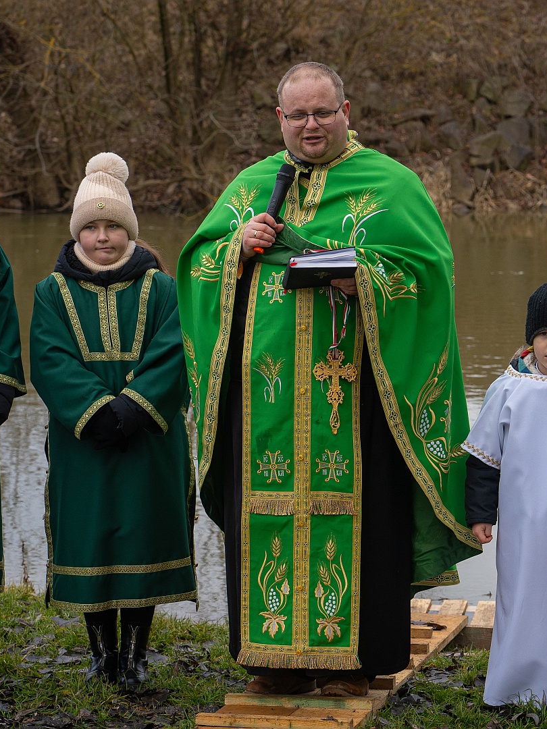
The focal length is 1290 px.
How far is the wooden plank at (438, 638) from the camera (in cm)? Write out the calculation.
Edges: (410, 619), (468, 619)
Real size ≈ 22.6 cm
Size in the image = 468 - 410 = 58 px
Distance = focal length · real size / size in the image = 1290 · 22.6 / 58 = 502.7 cm
